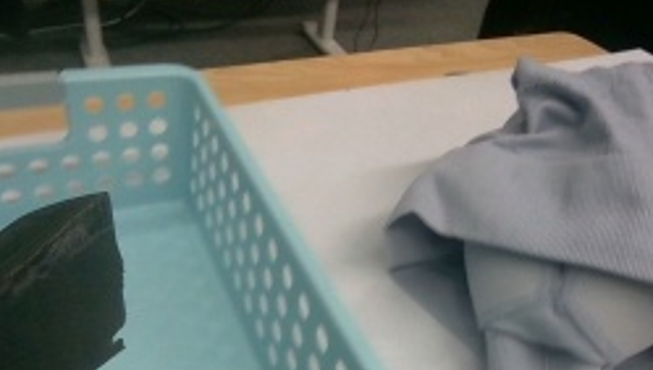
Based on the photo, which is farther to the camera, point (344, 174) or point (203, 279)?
point (344, 174)

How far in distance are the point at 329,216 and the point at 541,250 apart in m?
0.143

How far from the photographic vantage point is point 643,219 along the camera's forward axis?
9.13 inches

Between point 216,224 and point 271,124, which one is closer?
point 216,224

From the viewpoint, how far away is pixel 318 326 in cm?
19.6

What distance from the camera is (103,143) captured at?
11.73 inches

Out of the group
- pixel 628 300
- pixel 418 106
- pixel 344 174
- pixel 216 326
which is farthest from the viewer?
pixel 418 106

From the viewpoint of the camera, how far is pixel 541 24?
1.477m

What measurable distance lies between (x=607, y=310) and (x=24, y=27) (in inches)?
65.76

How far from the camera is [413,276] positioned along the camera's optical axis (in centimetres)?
31.9

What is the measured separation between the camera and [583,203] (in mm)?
246

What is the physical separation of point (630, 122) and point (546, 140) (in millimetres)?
39

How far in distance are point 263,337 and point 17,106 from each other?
159mm

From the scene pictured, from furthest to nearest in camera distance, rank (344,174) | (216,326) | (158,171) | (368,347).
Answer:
(344,174) → (158,171) → (216,326) → (368,347)

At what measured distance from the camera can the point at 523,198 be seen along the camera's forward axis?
0.261m

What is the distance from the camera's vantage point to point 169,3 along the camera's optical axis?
208.8cm

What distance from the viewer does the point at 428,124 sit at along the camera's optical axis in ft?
1.492

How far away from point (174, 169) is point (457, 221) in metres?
0.158

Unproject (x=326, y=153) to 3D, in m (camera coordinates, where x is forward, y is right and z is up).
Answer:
(0.405, 0.000, 0.022)

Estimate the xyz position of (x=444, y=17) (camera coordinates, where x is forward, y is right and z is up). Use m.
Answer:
(2.375, 0.494, 0.700)

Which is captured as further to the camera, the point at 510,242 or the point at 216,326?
the point at 216,326

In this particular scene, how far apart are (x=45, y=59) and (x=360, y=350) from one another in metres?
1.765

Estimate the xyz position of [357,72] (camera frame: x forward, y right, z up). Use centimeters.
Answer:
(55.3, 3.1, 10.9)
